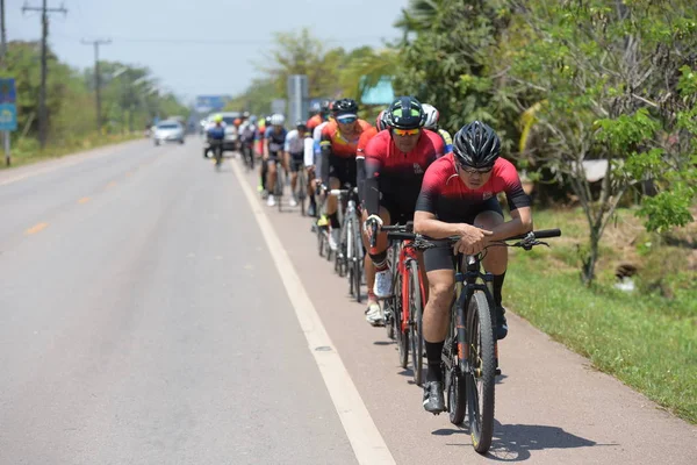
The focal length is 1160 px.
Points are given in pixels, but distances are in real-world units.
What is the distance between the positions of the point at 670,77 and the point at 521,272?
497 cm

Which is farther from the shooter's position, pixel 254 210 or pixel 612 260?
pixel 254 210

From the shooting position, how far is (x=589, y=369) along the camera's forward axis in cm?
827

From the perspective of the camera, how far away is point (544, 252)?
1930cm

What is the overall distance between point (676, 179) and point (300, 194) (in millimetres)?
12605

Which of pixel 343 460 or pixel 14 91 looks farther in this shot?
pixel 14 91

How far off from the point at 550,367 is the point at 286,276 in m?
5.61

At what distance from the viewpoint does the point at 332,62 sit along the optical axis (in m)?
74.2

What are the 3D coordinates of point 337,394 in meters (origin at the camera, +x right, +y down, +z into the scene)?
(-0.07, 1.04, 7.46)

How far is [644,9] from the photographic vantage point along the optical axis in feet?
37.7

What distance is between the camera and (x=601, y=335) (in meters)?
9.55

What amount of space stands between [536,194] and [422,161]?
17.8 meters

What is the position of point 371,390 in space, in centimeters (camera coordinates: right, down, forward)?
(15, 103, 759)

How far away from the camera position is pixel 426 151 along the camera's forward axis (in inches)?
334

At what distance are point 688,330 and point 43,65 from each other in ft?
174

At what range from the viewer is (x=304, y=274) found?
13578mm

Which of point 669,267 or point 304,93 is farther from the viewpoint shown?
point 304,93

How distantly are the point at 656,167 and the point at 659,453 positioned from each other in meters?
5.29

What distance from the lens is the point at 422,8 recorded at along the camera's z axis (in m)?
25.3

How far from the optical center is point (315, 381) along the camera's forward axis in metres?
7.86

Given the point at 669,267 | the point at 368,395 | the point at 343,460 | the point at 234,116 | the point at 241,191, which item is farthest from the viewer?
the point at 234,116

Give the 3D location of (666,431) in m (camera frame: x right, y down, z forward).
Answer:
(1.77, 1.11, 6.50)

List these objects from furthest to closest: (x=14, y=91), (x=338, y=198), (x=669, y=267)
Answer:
(x=14, y=91) → (x=669, y=267) → (x=338, y=198)
